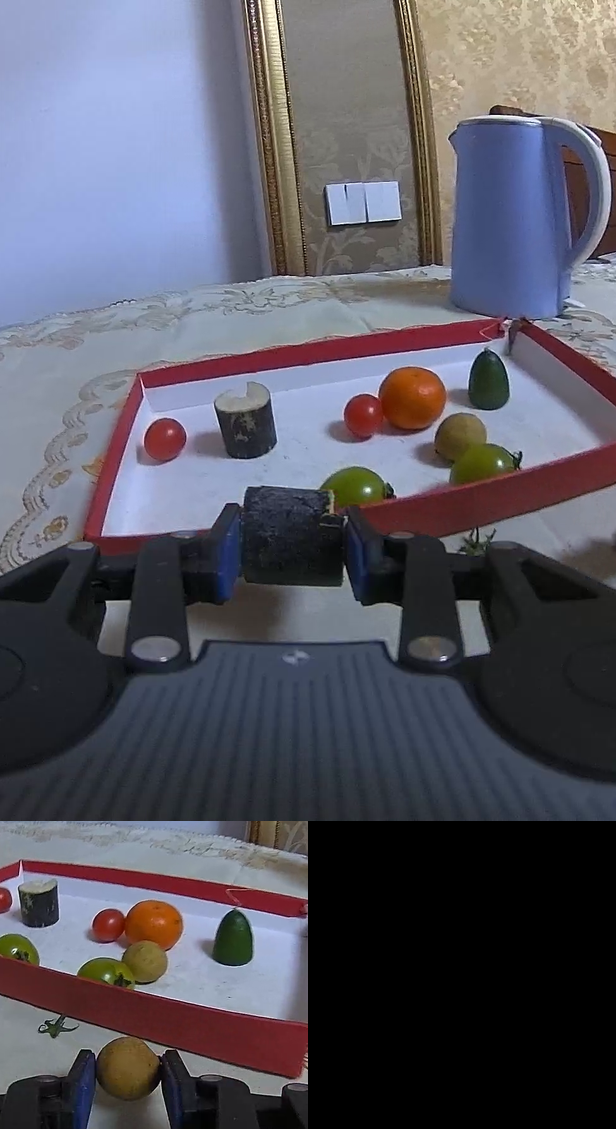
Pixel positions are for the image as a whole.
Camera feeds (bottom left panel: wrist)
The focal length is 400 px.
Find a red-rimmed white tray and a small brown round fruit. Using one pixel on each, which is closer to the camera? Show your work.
Red-rimmed white tray: pixel (142, 1007), depth ~ 20.1 cm
Small brown round fruit: pixel (128, 1067), depth ~ 13.1 cm
Compare the depths: 13.1 < 20.1
Answer: small brown round fruit
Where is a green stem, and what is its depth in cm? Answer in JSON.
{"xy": [57, 1024], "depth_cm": 22.5}
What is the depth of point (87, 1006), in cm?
21.9
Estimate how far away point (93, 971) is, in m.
0.225
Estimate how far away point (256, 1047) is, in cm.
18.6
